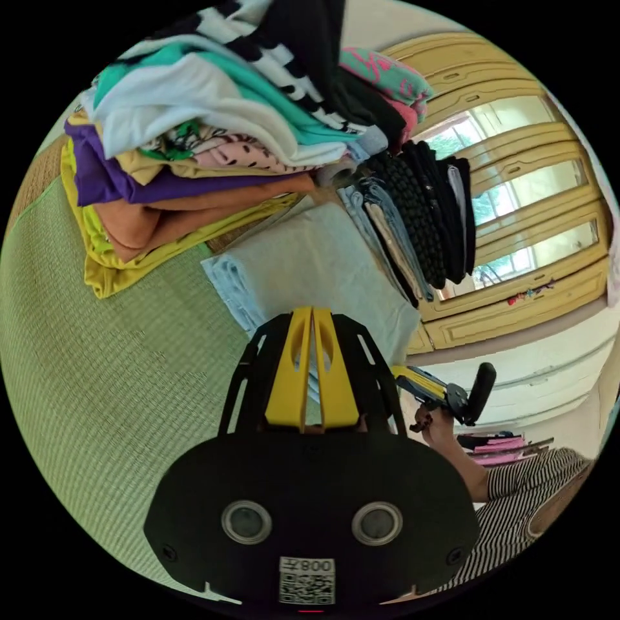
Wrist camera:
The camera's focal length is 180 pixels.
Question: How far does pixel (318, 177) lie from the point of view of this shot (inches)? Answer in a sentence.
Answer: Pixel (318, 177) is at a depth of 15.4 inches.

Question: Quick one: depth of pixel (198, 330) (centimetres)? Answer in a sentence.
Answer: From where the picture was taken, pixel (198, 330) is about 18.9 centimetres away.

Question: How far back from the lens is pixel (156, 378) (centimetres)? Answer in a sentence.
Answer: Pixel (156, 378) lies at roughly 14.4 centimetres from the camera.

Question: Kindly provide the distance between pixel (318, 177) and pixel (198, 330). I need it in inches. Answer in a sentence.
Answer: The straight-line distance between pixel (318, 177) and pixel (198, 330) is 17.8 inches.

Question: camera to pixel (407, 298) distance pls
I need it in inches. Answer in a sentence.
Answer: From where the picture was taken, pixel (407, 298) is about 22.8 inches away.

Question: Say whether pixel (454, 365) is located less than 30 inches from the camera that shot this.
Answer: No

